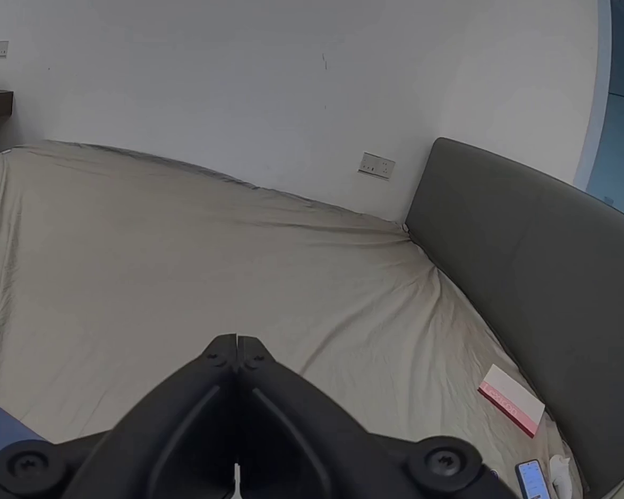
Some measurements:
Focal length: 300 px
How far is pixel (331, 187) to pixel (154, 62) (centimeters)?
104.6 cm
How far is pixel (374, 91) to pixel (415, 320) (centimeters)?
104.1 cm
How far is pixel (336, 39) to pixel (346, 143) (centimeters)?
49.1 cm
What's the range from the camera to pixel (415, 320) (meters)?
0.816 m
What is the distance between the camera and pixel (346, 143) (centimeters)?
139.5 cm
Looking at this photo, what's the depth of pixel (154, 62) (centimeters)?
104.6 cm
